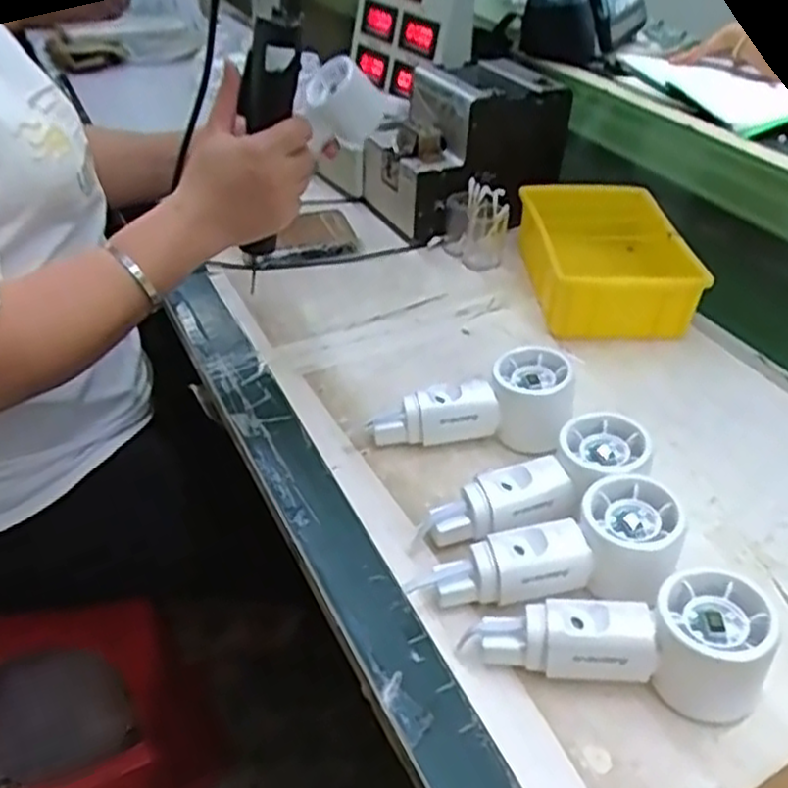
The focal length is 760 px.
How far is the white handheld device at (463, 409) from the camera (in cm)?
55.7
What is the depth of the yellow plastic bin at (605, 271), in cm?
73.1
